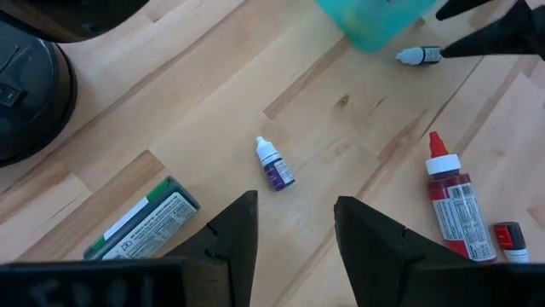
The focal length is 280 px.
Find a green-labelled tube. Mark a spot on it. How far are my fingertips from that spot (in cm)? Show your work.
Where the fingertips would meet: pixel (300, 206), depth: about 11.0 cm
Green-labelled tube: pixel (140, 223), depth: about 18.4 cm
Forward = object depth - fingertip depth = 18.4 - 11.0 = 7.4 cm
Right of the fingertips: about -10.0 cm
Down from the fingertips: about 2.5 cm
Distance = sqrt(forward^2 + right^2 + down^2) = sqrt(7.4^2 + (-10.0)^2 + 2.5^2) = 12.7 cm
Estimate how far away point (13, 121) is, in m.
0.195
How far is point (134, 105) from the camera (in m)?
0.234
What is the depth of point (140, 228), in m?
0.183
